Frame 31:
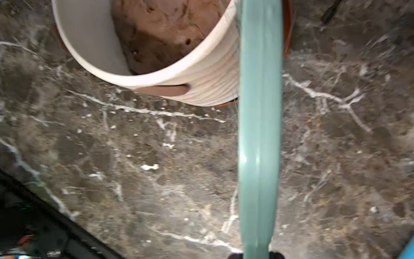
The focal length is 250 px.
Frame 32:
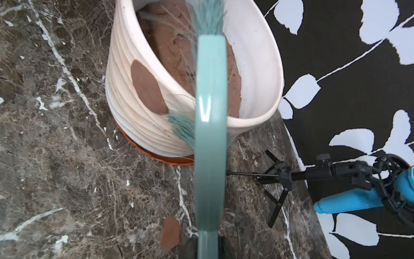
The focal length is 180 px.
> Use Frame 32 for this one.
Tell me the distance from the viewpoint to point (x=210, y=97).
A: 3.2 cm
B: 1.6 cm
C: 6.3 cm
C
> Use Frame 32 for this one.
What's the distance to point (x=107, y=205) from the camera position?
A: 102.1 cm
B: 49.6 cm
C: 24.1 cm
C
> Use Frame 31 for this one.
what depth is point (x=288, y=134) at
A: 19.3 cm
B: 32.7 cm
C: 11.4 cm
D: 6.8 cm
B
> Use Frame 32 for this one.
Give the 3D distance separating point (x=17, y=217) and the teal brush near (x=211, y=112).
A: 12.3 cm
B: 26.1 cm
B
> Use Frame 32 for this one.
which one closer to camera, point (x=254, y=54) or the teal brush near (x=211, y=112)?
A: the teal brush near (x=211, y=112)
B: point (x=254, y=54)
A
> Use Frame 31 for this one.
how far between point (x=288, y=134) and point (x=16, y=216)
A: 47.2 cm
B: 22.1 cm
A
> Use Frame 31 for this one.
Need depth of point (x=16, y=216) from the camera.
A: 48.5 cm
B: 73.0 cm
A
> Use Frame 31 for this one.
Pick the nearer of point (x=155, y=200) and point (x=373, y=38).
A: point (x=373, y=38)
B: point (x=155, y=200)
A
